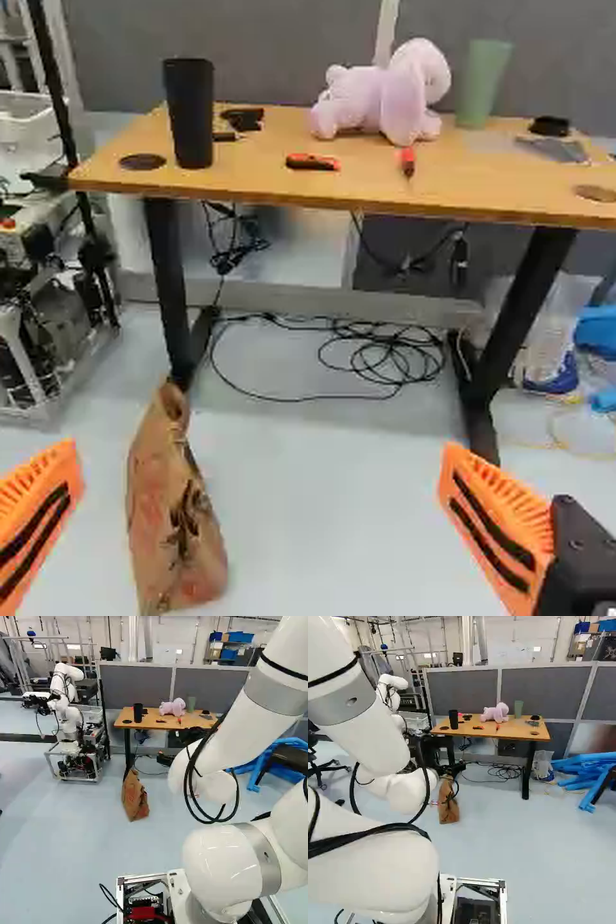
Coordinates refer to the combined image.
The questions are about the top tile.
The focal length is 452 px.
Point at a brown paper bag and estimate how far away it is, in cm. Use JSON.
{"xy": [171, 524], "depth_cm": 78.4}
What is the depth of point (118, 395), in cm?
137.9
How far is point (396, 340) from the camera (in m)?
1.60
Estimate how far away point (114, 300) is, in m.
1.53
